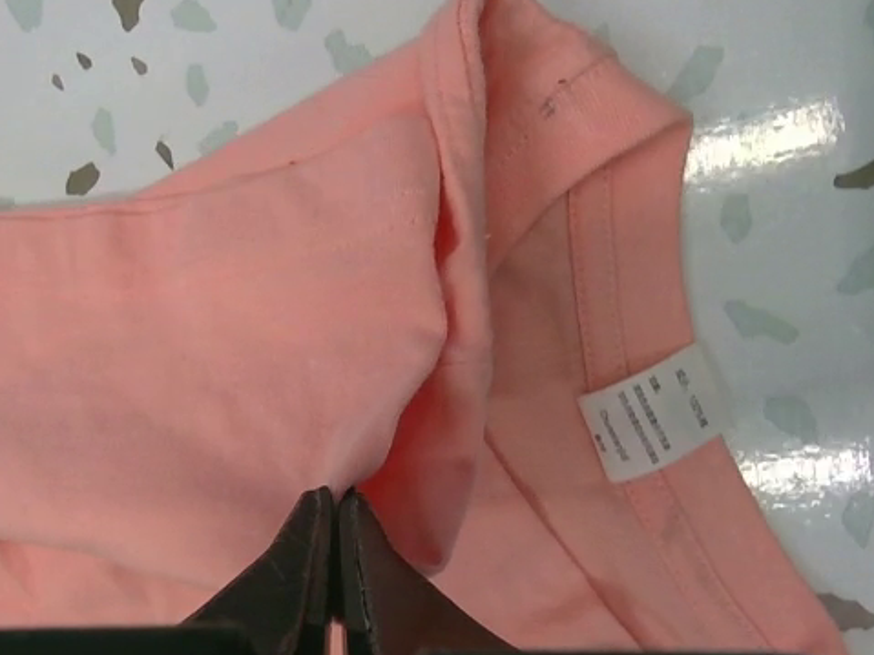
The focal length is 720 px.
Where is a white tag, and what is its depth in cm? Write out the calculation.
Pixel: (666, 411)
Edges: (596, 444), (719, 386)
Apparent span = sqrt((719 - 596)^2 + (444 - 386)^2) = 136 px
Actual span ≈ 3.4 cm
Distance = focal length * actual span / apparent span = 720 * 3.4 / 136 = 18.0 cm
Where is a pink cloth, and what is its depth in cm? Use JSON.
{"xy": [378, 294], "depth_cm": 18.5}
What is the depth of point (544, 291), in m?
0.190
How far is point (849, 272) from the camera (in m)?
0.170
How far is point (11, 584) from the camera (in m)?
0.276
